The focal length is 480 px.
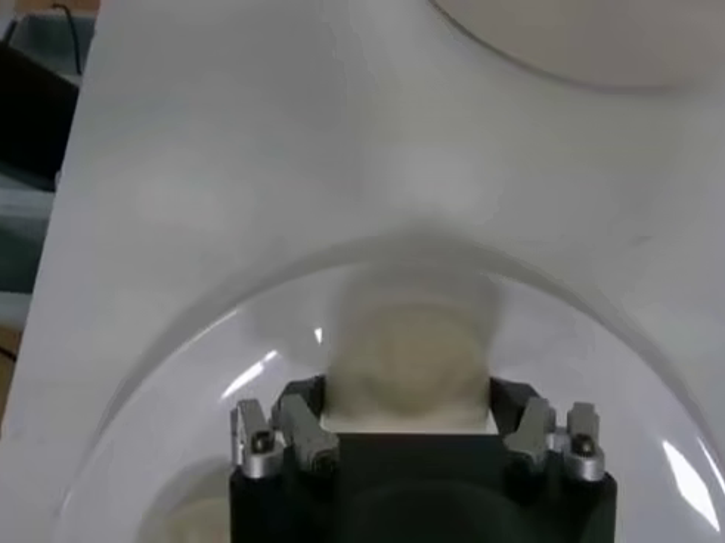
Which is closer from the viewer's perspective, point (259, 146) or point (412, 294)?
point (412, 294)

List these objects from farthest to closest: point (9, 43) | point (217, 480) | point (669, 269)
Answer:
point (9, 43) → point (669, 269) → point (217, 480)

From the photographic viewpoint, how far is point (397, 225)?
0.27 meters

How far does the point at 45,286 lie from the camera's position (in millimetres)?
264

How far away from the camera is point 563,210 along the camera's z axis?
0.27 meters

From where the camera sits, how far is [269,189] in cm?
27.5

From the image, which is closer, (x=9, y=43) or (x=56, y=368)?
(x=56, y=368)

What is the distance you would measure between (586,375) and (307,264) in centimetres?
15.7

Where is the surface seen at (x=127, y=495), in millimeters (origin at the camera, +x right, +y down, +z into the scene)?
(-108, 103, 226)

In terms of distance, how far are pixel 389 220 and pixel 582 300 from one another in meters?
0.12

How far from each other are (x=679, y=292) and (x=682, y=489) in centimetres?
10.3

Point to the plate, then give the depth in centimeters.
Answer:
(172, 421), 23.2 centimeters

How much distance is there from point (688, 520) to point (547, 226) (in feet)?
0.54

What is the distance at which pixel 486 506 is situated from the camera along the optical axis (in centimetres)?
12.8

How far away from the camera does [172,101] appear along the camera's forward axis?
0.29m

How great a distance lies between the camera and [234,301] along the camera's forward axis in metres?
0.26

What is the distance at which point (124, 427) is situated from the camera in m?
0.23

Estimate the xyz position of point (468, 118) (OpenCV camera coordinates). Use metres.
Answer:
(0.063, -0.091, 0.284)
